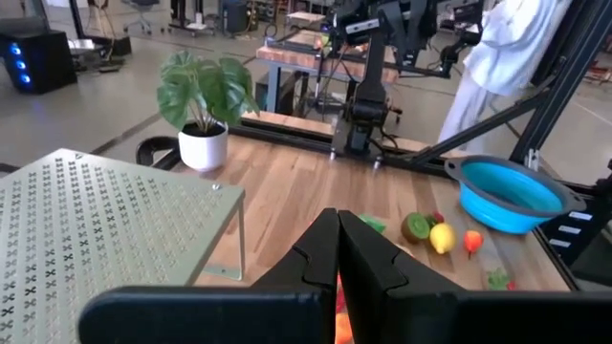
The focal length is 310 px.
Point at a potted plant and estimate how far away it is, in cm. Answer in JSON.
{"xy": [205, 91], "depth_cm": 50.0}
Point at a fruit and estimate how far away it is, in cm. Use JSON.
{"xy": [441, 234], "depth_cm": 51.1}
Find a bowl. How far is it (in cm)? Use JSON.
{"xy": [517, 210], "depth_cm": 54.3}
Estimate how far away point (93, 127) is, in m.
2.736
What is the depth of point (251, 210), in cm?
55.6
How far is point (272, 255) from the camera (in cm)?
47.3
